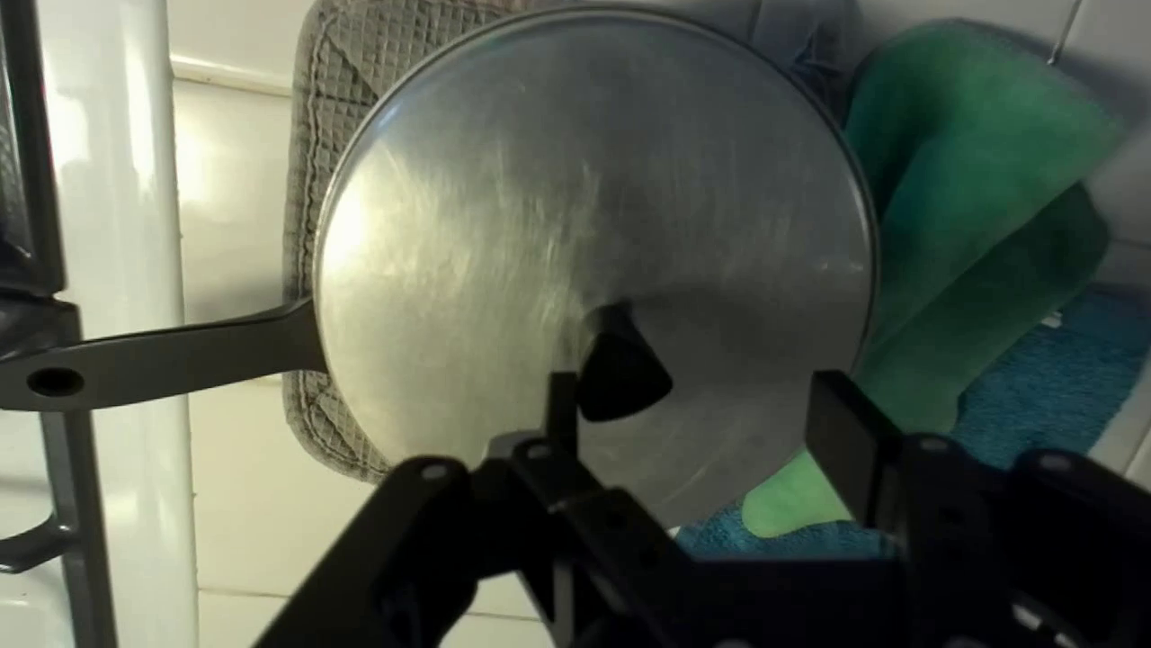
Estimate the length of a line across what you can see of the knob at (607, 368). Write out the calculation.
Physical size ≈ 2.0 cm
Edge pixels: (576, 387), (648, 344)
Size in the image = √((648 − 576)² + (387 − 344)²) = 84 px
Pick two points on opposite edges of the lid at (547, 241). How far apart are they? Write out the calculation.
Physical size ≈ 15.4 cm
Edge pixels: (327, 191), (867, 316)
Size in the image = √((867 − 327)² + (316 − 191)²) = 554 px
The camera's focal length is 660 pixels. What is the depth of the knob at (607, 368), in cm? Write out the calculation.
Depth = focal length × physical size / size in the image = 660 × 2.0 / 84 = 15.7 cm
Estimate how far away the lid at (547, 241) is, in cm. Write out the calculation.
Depth = focal length × physical size / size in the image = 660 × 15.4 / 554 = 18.3 cm
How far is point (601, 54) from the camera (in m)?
0.16
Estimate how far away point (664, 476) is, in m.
0.21
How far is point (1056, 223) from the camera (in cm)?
24.7
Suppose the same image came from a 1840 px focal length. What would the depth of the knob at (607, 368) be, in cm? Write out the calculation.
Depth = focal length × physical size / size in the image = 1840 × 2.0 / 84 = 43.8 cm
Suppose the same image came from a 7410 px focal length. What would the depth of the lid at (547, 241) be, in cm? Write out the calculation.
Depth = focal length × physical size / size in the image = 7410 × 15.4 / 554 = 206.0 cm
